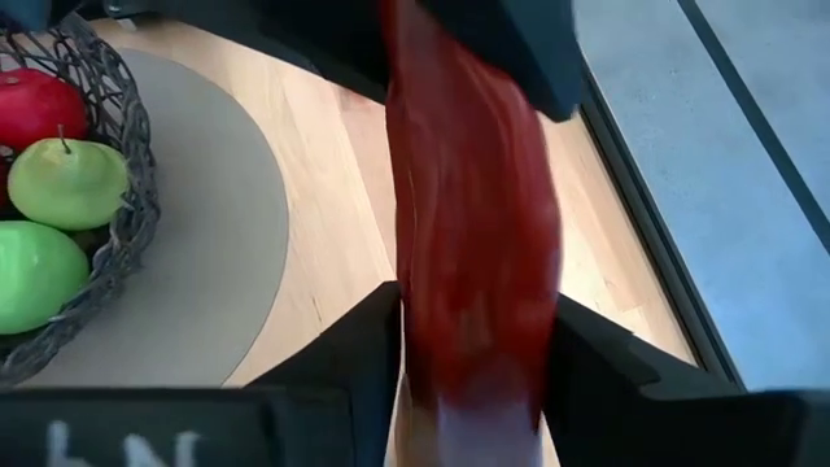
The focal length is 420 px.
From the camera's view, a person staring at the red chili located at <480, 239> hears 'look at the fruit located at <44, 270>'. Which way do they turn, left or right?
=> left
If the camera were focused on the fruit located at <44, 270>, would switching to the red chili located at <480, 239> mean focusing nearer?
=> yes
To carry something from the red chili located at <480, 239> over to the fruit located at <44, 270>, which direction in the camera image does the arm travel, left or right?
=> left
